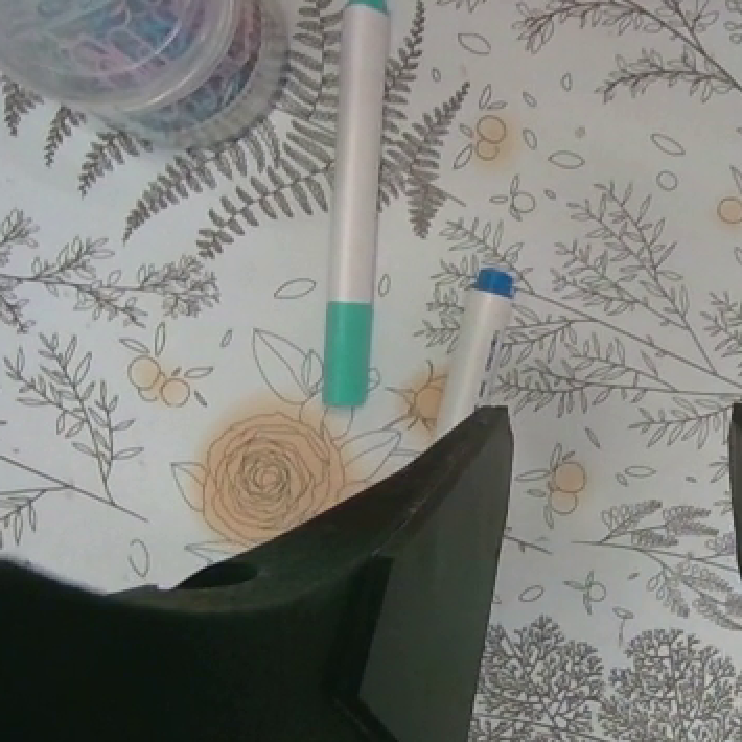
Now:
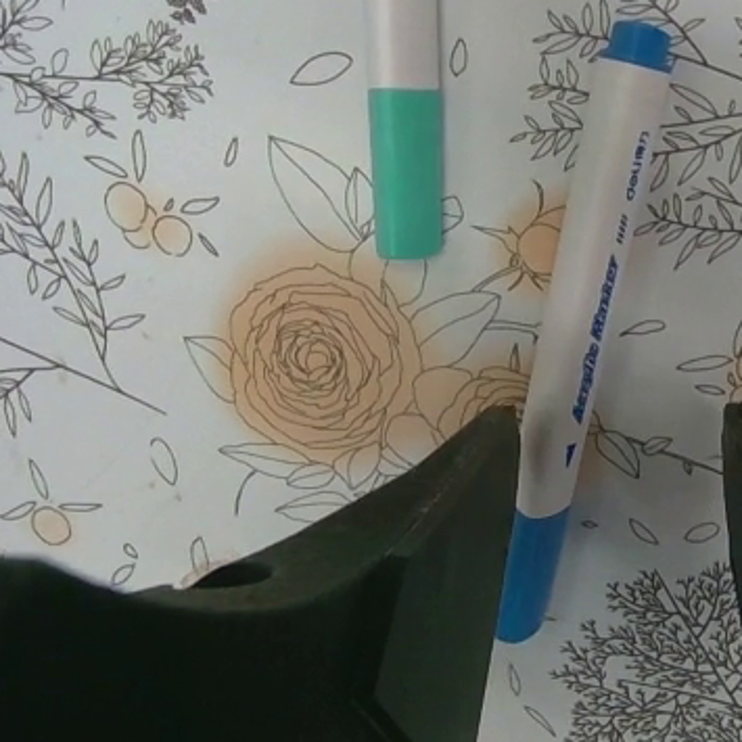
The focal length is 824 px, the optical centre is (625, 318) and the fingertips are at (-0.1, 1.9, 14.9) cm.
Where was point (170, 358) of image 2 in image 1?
[158, 479]
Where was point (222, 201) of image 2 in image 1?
[215, 370]
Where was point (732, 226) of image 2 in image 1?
[549, 388]
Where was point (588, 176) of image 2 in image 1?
[464, 355]
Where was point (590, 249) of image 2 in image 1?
[465, 398]
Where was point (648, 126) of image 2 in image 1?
[499, 328]
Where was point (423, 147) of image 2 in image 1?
[358, 337]
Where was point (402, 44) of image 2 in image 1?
[352, 274]
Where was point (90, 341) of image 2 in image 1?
[97, 467]
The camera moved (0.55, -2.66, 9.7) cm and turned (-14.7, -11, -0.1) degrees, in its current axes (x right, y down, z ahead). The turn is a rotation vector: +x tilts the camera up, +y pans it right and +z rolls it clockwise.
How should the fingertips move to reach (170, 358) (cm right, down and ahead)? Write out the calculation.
In image 1: (158, 479)
Lens distortion: small
Without the rotation = (158, 479) rotated by (14.7, 11, 0.1) degrees = (354, 260)
Shift in x = 354 - 170 = 184 px
Pixels from centre = 354 - 625 = -271 px
Depth = (focal length · move right - pixels from centre · move ahead) / shift = (824 · 0.55 - (-271) · 9.7) / 184 = (453.2 - (-2628.7)) / 184 = 3081.9 / 184 = 16.7 cm
Right of the camera = (x - centre x) · depth / focal length = (170 - 625) · 16.7 / 824 = -9.2 cm
Down from the camera = (y - centre y) · depth / focal length = (358 - 318) · 16.7 / 824 = 0.8 cm
From the fingertips = (right, down, depth) - fingertips = (-9.2, 0.8, 16.7) - (-0.1, 1.9, 14.9) = (-9.1, -1.1, 1.8) cm
Between the fingers? no
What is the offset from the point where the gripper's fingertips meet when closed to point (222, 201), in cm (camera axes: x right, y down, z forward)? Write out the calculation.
In image 1: (215, 370)
Lens distortion: small
Without the rotation = (215, 370) rotated by (14.7, 11, 0.1) degrees = (393, 159)
Shift in x = 393 - 222 = 171 px
Pixels from centre = 393 - 625 = -232 px
Depth = (focal length · move right - pixels from centre · move ahead) / shift = (824 · 0.55 - (-232) · 9.7) / 171 = (453.2 - (-2250.4)) / 171 = 2703.6 / 171 = 15.8 cm
Right of the camera = (x - centre x) · depth / focal length = (222 - 625) · 15.8 / 824 = -7.7 cm
Down from the camera = (y - centre y) · depth / focal length = (201 - 318) · 15.8 / 824 = -2.2 cm
From the fingertips = (right, down, depth) - fingertips = (-7.7, -2.2, 15.8) - (-0.1, 1.9, 14.9) = (-7.6, -4.1, 0.9) cm
Between the fingers? no
